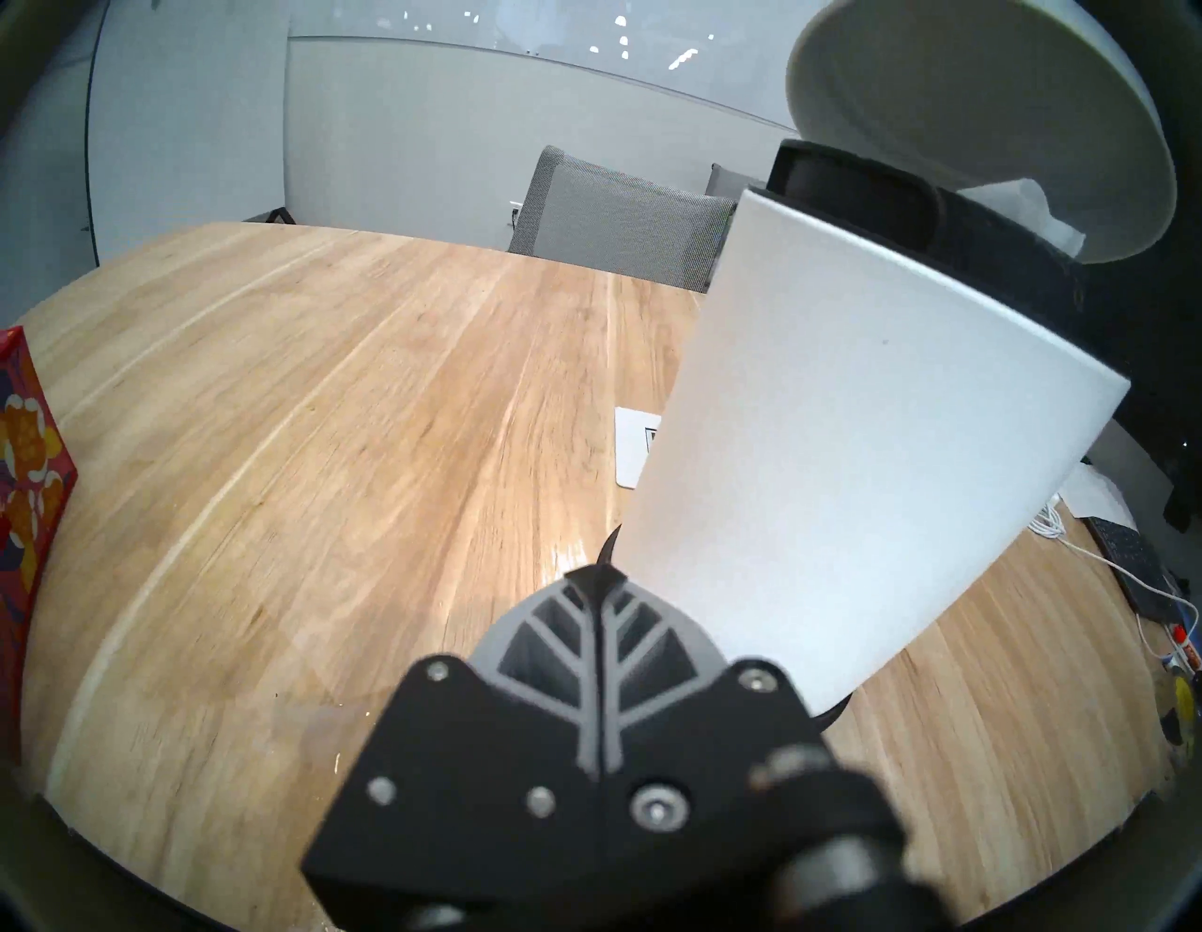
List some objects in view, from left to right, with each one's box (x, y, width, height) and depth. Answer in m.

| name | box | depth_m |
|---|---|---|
| gray mesh chair | [509, 146, 226, 145] | 0.981 |
| white card | [615, 407, 46, 82] | 0.438 |

